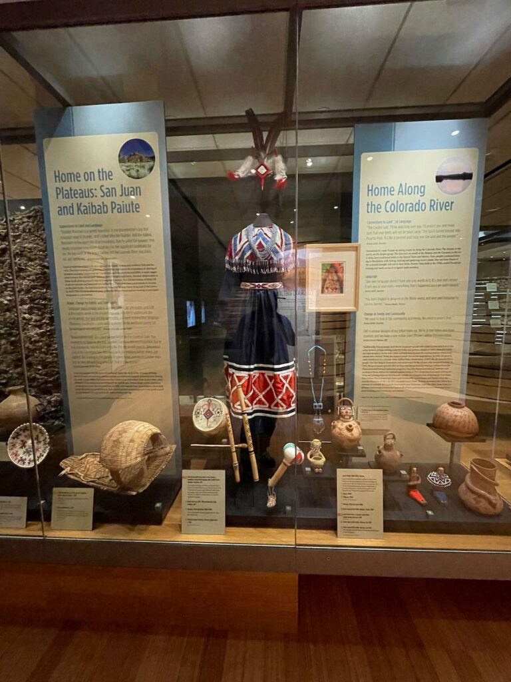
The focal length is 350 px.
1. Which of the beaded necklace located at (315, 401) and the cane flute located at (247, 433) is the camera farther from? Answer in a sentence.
Of the two, the beaded necklace located at (315, 401) and the cane flute located at (247, 433), the farther is the beaded necklace.
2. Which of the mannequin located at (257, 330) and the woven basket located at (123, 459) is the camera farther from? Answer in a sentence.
Of the two, the mannequin located at (257, 330) and the woven basket located at (123, 459), the farther is the mannequin.
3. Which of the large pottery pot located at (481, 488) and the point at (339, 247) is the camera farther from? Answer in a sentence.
Of the two, the large pottery pot located at (481, 488) and the point at (339, 247), the farther is the point at (339, 247).
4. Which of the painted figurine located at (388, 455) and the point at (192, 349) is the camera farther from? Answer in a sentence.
Of the two, the painted figurine located at (388, 455) and the point at (192, 349), the farther is the point at (192, 349).
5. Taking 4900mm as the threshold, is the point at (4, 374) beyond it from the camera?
no
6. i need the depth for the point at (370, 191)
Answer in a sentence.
The estimated depth of the point at (370, 191) from the camera is 79in.
